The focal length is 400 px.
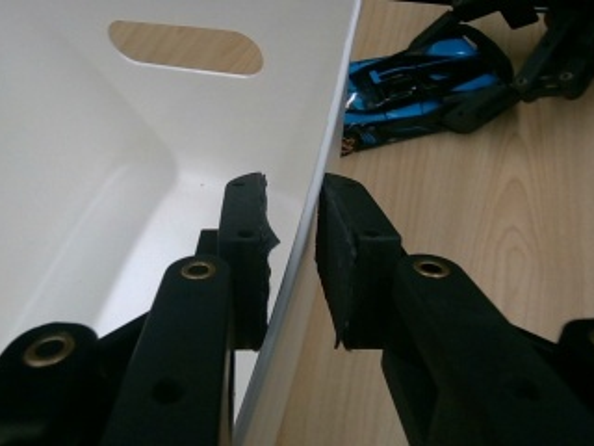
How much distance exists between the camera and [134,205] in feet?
0.848

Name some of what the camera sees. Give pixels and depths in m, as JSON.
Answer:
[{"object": "bin", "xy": [60, 168], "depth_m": 0.235}, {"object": "car", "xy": [420, 91], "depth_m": 0.272}]

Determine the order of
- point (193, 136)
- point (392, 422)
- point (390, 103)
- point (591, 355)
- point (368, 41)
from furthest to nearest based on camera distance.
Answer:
point (368, 41)
point (390, 103)
point (193, 136)
point (392, 422)
point (591, 355)

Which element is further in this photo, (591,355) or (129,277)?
(129,277)

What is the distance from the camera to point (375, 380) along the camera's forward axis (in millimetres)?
208

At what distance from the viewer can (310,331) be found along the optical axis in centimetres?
22.0

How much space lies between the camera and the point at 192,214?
25.2 centimetres

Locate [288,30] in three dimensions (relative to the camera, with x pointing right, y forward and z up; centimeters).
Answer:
(-0.4, 18.6, 8.9)

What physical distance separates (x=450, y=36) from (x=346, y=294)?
27.7 cm

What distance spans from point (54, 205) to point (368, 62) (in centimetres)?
23.1

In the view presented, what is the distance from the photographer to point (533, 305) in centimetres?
22.7

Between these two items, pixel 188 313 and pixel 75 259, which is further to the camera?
pixel 75 259

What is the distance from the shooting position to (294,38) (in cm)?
18.8

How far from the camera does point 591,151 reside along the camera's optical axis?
27.7cm

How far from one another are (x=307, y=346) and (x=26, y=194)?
0.590ft

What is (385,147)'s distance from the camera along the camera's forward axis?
0.929 feet

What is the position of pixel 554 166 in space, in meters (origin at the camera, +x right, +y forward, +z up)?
(0.166, 0.272, 0.037)
